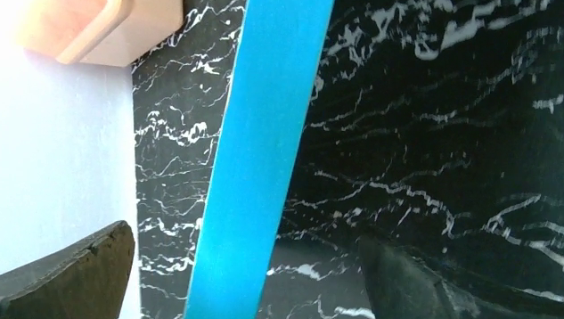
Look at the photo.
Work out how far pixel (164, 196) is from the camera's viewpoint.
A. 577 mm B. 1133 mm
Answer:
A. 577 mm
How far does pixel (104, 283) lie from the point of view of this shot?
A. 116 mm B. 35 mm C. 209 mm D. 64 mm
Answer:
A. 116 mm
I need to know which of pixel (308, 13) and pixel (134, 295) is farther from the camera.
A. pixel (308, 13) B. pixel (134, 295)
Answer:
B. pixel (134, 295)
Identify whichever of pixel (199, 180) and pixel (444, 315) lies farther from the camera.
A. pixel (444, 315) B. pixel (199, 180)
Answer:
B. pixel (199, 180)
